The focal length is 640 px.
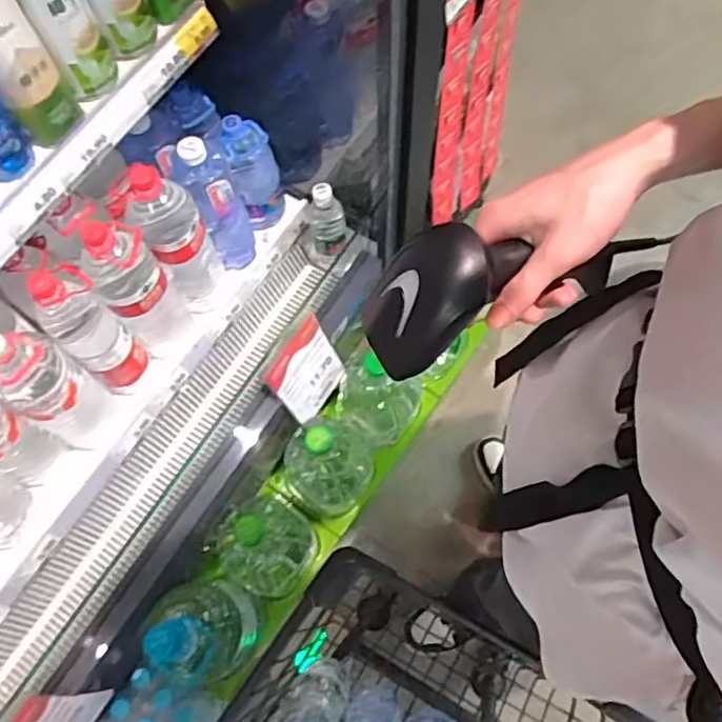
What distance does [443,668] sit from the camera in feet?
2.834

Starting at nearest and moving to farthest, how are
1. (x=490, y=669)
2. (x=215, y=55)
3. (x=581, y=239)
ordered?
(x=581, y=239), (x=490, y=669), (x=215, y=55)

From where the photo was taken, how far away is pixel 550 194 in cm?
38.0

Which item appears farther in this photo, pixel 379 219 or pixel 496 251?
pixel 379 219

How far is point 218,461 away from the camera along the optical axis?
113.4 cm

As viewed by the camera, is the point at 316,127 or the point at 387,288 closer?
the point at 387,288

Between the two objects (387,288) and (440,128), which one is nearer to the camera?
(387,288)

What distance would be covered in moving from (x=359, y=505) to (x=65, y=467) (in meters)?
0.573

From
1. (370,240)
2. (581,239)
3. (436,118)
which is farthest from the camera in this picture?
(370,240)

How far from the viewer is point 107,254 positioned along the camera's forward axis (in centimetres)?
85.0

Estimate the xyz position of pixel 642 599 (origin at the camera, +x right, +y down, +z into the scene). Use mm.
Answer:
(179, 151, 405)

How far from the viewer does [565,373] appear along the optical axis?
52.3cm

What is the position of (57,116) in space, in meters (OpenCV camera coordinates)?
(-0.368, -0.296, 0.772)

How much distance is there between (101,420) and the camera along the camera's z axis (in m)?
1.037

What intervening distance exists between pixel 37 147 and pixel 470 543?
1078mm

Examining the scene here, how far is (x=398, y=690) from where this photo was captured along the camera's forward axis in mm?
853

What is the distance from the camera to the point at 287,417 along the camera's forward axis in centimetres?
120.7

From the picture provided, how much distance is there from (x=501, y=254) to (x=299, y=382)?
780 millimetres

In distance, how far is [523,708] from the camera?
0.838 m

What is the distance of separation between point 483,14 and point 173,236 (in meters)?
0.593

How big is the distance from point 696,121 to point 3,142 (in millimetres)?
708

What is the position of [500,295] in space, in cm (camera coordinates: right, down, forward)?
(8.7, -4.1, 39.9)

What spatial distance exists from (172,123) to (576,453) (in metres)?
0.812
